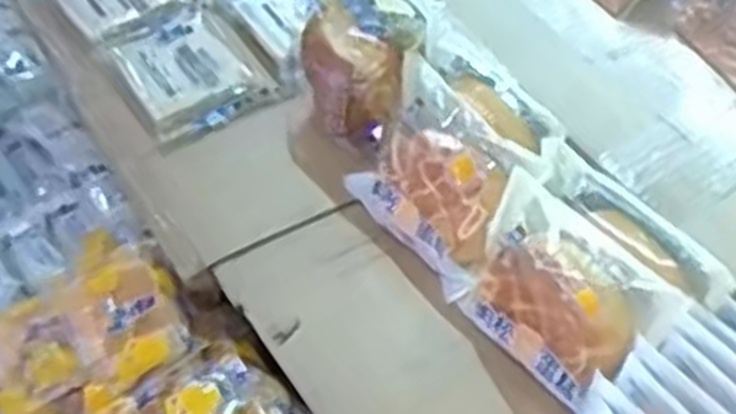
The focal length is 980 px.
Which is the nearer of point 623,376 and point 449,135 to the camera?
point 623,376

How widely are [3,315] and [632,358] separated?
0.502 m

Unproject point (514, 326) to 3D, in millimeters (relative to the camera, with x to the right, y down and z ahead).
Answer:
(97, 78, 645)

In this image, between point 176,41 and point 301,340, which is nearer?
point 301,340

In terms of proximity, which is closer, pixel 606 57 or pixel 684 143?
pixel 684 143

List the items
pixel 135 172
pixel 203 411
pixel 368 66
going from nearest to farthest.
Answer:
pixel 203 411 < pixel 368 66 < pixel 135 172

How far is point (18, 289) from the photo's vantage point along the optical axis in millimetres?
846

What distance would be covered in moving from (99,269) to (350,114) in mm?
230

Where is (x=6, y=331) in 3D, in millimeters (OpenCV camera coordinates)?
(-278, 96, 780)

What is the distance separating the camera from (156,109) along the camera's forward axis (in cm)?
81.9

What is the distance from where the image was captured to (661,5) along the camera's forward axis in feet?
2.499

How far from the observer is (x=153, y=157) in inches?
31.71

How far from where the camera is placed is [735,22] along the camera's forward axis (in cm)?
71.4

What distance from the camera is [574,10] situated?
78.9 cm

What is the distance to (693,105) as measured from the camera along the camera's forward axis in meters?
0.696

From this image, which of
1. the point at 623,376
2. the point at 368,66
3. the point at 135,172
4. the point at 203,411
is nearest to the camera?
the point at 623,376

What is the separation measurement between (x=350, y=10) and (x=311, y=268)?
20.0cm

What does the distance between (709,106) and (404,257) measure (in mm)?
250

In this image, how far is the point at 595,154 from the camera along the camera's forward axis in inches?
26.03

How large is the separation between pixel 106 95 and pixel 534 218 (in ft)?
1.368

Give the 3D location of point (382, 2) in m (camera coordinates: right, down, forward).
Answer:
(0.012, -0.156, 0.741)

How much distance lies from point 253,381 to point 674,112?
0.354m

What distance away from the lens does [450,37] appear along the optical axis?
758 millimetres
